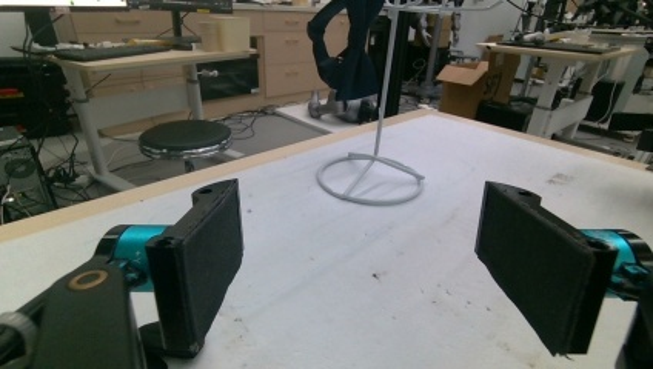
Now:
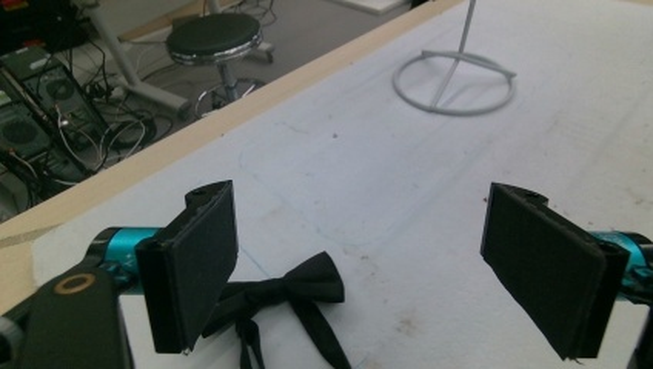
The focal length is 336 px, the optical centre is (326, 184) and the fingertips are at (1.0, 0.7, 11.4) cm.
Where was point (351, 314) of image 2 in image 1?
out of view
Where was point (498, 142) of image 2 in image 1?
[398, 228]
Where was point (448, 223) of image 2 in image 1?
[334, 294]
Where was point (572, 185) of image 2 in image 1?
[457, 268]
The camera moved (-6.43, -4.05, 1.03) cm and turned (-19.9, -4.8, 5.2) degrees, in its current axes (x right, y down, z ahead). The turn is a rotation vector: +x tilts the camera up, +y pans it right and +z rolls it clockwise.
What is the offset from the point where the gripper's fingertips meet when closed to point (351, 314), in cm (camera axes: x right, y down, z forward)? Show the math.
Same point in image 1: out of view, so can't triangulate
Depth ≈ 22.1 cm
Right of the camera = (x - centre x) * depth / focal length = (351 - 326) * 22.1 / 336 = 1.6 cm
Down from the camera = (y - centre y) * depth / focal length = (314 - 184) * 22.1 / 336 = 8.6 cm
From the fingertips = (right, down, depth) - fingertips = (1.6, 8.6, 22.1) - (1.0, 0.7, 11.4) = (0.6, 7.9, 10.7) cm
Is that point where the fingertips would close? no
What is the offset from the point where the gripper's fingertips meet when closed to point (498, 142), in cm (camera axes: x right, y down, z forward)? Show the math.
Same point in image 1: (398, 228)
Lens distortion: small
Corrected for the turn = (398, 228) rotated by (19.9, 4.8, -5.2) degrees = (428, 101)
Disparity in x = 428 - 498 = -70 px
Pixels from centre = 428 - 326 = 102 px
Depth = (focal length * move right - pixels from centre * move ahead) / disparity = (336 * (-6.43) - 102 * 1.03) / (-70) = (-2160.48 - 105.06) / (-70) = -2265.54 / (-70) = 32.4 cm
Right of the camera = (x - centre x) * depth / focal length = (498 - 326) * 32.4 / 336 = 16.6 cm
Down from the camera = (y - centre y) * depth / focal length = (142 - 184) * 32.4 / 336 = -4.0 cm
From the fingertips = (right, down, depth) - fingertips = (16.6, -4.0, 32.4) - (1.0, 0.7, 11.4) = (15.6, -4.7, 21.0) cm
Is that point where the fingertips would close? no
